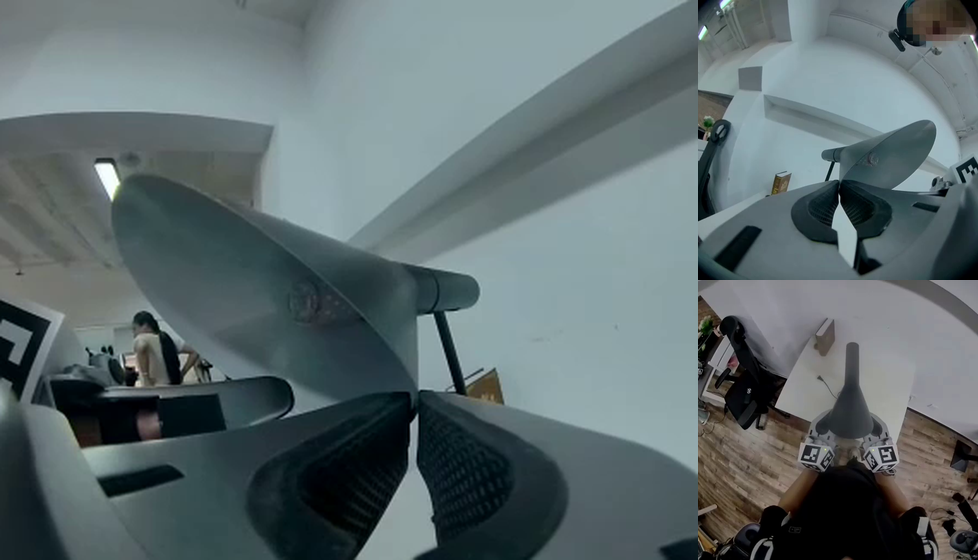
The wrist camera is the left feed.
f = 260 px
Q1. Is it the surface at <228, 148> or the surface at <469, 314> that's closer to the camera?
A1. The surface at <469, 314>

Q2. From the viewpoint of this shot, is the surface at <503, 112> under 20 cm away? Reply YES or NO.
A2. NO

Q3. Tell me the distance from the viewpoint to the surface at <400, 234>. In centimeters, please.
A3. 89.6 cm

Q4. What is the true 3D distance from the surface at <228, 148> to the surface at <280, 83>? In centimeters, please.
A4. 42.9 cm

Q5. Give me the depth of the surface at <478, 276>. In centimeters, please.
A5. 62.5 cm

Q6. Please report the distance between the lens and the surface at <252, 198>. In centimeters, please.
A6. 301.4 cm

